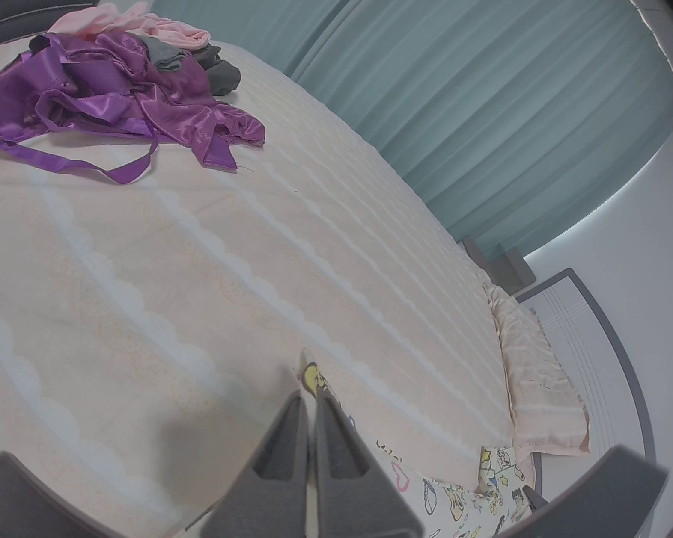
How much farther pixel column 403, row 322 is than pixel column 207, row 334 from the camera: 16 cm.
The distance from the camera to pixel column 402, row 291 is 33 cm.
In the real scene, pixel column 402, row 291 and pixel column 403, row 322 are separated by 6 cm, point to point.
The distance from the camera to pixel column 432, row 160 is 111 cm.
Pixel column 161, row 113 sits 17 cm from the camera.
